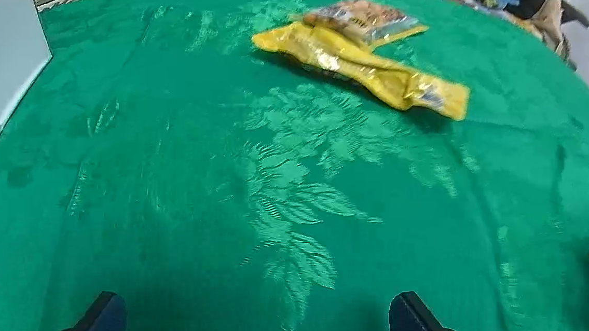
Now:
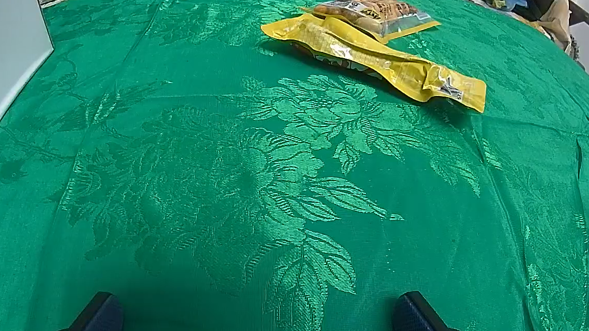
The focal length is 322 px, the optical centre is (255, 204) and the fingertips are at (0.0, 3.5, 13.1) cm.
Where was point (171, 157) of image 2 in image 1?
[169, 165]
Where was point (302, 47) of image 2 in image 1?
[290, 58]
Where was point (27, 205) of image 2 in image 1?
[35, 210]
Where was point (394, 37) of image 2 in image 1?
[380, 43]
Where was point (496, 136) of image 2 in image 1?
[476, 140]
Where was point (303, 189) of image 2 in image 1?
[290, 195]
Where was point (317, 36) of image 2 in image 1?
[305, 47]
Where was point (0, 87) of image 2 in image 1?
[3, 94]
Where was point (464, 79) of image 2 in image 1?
[446, 86]
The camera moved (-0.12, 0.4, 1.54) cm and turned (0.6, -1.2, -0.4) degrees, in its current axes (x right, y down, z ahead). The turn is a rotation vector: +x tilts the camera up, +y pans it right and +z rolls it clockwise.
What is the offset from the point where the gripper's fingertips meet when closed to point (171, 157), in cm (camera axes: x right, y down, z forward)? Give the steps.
In image 1: (169, 165)
Lens distortion: small
Without the rotation = (169, 165) rotated by (-0.6, 1.2, 0.4) degrees = (177, 168)
Parallax in y = 168 - 157 = 11 px
Pixels from centre = 168 - 204 = -36 px
Depth = (focal length * move down - pixels from centre * move ahead) / parallax = (322 * 0.4 - (-36) * 1.54) / 11 = (128.8 - (-55.44)) / 11 = 184.24 / 11 = 16.7 cm
Right of the camera ≈ -4.5 cm
Down from the camera ≈ -2.6 cm
From the fingertips = (right, down, depth) - fingertips = (-4.5, -2.6, 16.7) - (0.0, 3.5, 13.1) = (-4.5, -6.1, 3.6) cm
Between the fingers? no
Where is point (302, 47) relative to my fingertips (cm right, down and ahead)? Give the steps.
In image 1: (290, 58)
Lens distortion: too large to triangulate
Depth by eye ≈ 21.0 cm
Right of the camera ≈ 3.3 cm
Down from the camera ≈ -11.3 cm
From the fingertips = (right, down, depth) - fingertips = (3.3, -11.3, 21.0) - (0.0, 3.5, 13.1) = (3.3, -14.8, 7.9) cm
Between the fingers? no
